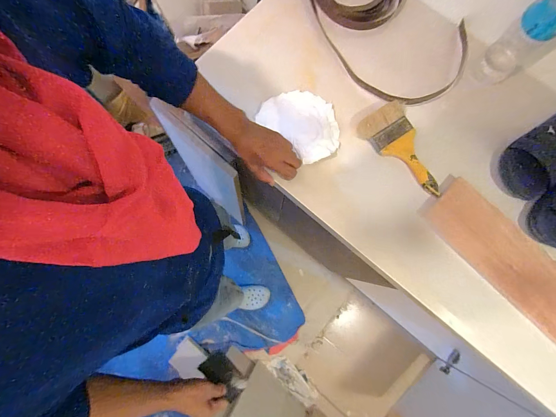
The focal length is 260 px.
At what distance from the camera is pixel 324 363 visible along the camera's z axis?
1.33 metres

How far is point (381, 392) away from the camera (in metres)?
1.29

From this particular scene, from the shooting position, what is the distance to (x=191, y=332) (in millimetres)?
1316

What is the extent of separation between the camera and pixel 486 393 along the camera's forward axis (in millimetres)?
1009

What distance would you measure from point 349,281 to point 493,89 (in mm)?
999

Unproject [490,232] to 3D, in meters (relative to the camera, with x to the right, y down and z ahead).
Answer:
(0.444, 0.049, 0.540)

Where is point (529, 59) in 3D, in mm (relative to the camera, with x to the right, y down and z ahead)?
(604, -357, 621)

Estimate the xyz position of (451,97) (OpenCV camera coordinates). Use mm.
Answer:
(457, -293, 683)

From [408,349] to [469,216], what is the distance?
1.07 meters

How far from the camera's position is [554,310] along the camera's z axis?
0.51 meters

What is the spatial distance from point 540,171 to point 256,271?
1121 mm

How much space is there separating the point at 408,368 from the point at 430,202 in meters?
1.17

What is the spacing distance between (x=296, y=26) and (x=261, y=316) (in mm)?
1218

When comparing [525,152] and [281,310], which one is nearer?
[525,152]

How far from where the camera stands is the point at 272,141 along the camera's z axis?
1.638 feet

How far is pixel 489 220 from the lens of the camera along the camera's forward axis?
1.790 feet

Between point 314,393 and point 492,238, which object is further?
point 314,393

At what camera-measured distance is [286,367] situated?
1.31m

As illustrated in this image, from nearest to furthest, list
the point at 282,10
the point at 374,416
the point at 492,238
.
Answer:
1. the point at 492,238
2. the point at 282,10
3. the point at 374,416

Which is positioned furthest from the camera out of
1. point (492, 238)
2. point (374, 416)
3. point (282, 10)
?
point (374, 416)

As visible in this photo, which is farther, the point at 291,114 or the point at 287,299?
the point at 287,299

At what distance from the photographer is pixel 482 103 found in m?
0.64

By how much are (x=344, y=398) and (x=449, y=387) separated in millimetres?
475
